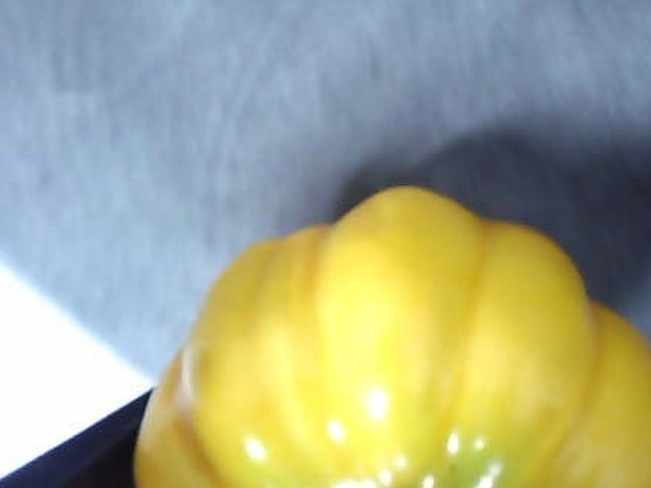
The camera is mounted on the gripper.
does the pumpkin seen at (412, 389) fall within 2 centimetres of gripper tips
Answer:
No
